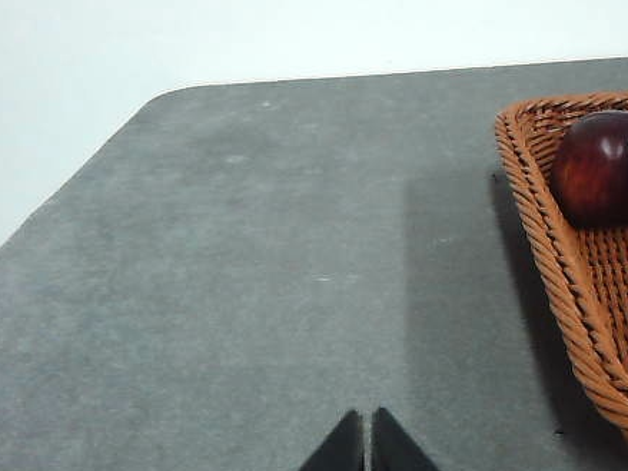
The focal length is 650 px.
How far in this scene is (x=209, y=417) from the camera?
289mm

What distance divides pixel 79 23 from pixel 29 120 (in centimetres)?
13.2

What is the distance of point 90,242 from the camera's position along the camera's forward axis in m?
0.446

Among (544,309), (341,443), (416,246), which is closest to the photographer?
(341,443)

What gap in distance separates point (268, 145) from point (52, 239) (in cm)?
19.5

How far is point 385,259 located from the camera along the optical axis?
1.261 ft

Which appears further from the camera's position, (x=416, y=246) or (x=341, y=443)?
(x=416, y=246)

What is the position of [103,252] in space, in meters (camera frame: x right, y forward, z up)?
(-0.134, 0.432, -0.012)

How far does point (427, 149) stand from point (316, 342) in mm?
251

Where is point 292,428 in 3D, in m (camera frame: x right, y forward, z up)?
(-0.009, 0.276, -0.083)

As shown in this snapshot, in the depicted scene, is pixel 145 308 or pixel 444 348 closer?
pixel 444 348

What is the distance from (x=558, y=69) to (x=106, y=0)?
18.49 inches

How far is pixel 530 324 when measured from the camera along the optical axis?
31.6 centimetres

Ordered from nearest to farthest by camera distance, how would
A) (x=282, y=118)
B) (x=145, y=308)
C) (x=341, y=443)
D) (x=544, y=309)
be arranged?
(x=341, y=443) < (x=544, y=309) < (x=145, y=308) < (x=282, y=118)

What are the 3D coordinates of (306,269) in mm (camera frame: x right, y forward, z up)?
(-4, 385, -20)

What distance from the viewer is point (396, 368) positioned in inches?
11.84

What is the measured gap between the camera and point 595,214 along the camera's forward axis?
351 mm

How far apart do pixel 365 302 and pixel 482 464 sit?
12.2 centimetres

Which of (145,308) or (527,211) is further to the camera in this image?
(145,308)

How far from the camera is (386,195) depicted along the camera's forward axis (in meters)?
0.458

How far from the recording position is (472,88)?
646 mm

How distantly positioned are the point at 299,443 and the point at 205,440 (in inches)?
1.61

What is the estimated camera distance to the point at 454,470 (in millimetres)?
246
